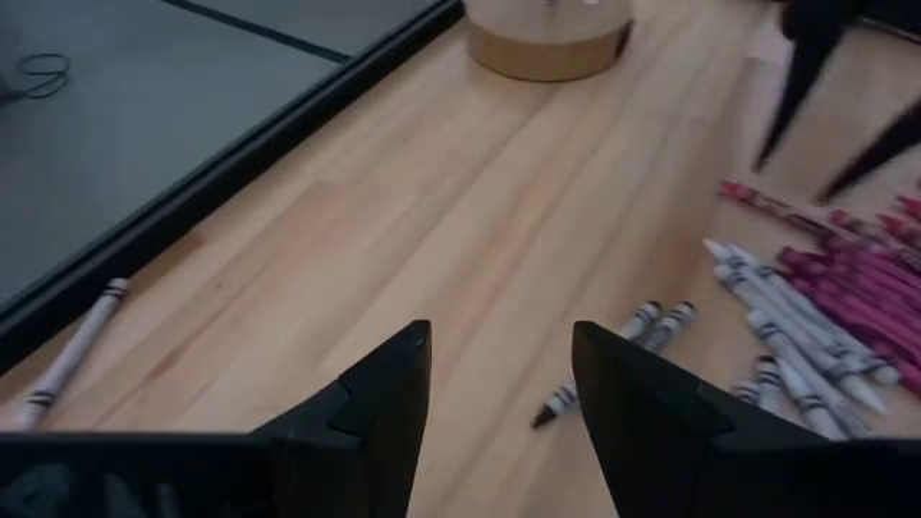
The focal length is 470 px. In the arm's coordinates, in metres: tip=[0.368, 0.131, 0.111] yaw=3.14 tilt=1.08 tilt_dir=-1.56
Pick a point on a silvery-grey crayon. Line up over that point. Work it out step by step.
Silvery-grey crayon: at (813, 410)
Where the gripper would land: (495, 489)
Error right in the image ≈ 0.140 m
Error up in the image ≈ 0.028 m
Image right, in the arm's axes = (cos(yaw), sin(yaw)) = (cos(3.14), sin(3.14)) = (-1.000, 0.002)
Image up, in the arm's axes = (-sin(yaw), cos(yaw)) = (-0.002, -1.000)
Move = error right × image right + error up × image up = 0.140 × (-1.000, 0.002) + 0.028 × (-0.002, -1.000) = (-0.140, -0.028) m
Goal = tip + move = (0.368, 0.131) + (-0.140, -0.028) = (0.228, 0.103) m
Length of the move = √((-0.140)² + (-0.028)²) = 0.143 m
Already lined up (within 0.02 m)? 0.143 ≥ 0.02, so no
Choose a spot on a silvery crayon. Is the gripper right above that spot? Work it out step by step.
Silvery crayon: at (737, 281)
Where the gripper would land: (495, 489)
Error right in the image ≈ 0.132 m
Error up in the image ≈ 0.098 m
Image right, in the arm's axes = (cos(yaw), sin(yaw)) = (cos(3.14), sin(3.14)) = (-1.000, 0.002)
Image up, in the arm's axes = (-sin(yaw), cos(yaw)) = (-0.002, -1.000)
Move = error right × image right + error up × image up = 0.132 × (-1.000, 0.002) + 0.098 × (-0.002, -1.000) = (-0.132, -0.098) m
Goal = tip + move = (0.368, 0.131) + (-0.132, -0.098) = (0.236, 0.033) m
Length of the move = √((-0.132)² + (-0.098)²) = 0.164 m
Lined up (within 0.02 m)? 0.164 ≥ 0.02, so no
